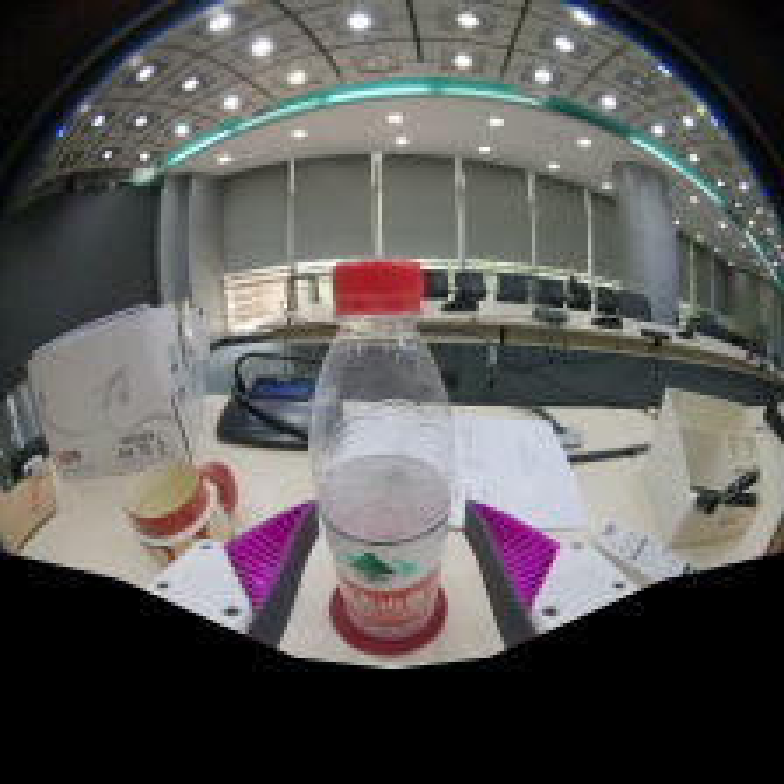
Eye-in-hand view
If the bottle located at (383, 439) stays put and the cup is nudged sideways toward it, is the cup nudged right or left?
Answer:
right
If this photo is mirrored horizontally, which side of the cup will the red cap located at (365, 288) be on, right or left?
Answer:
left
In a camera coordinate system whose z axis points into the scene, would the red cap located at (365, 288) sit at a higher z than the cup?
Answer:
no
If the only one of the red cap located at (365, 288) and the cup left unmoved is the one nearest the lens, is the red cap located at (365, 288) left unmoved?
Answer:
yes
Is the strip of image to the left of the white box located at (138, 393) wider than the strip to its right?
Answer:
no
